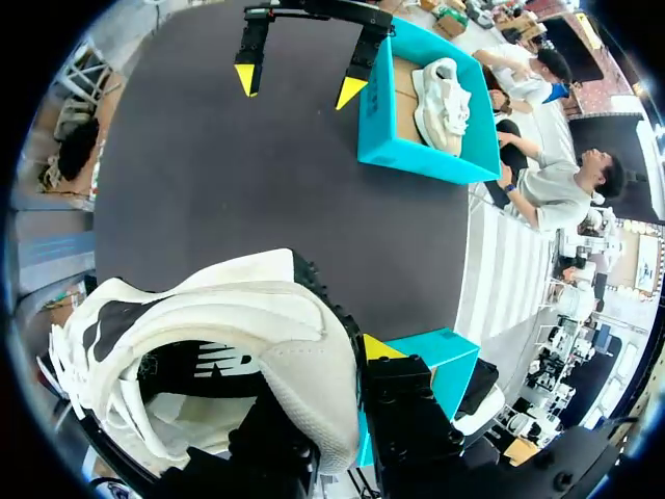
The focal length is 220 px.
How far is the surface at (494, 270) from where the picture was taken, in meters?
The surface at (494, 270) sits about 1.770 meters away.
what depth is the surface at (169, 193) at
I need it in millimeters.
Looks like 310 millimeters.
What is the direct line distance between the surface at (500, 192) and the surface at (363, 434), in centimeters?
124.4 centimeters or so.
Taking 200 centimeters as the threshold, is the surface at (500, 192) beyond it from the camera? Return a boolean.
False
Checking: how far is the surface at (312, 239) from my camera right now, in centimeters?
That's 41.6 centimeters.
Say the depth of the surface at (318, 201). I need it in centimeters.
I'd say 40.9 centimeters.
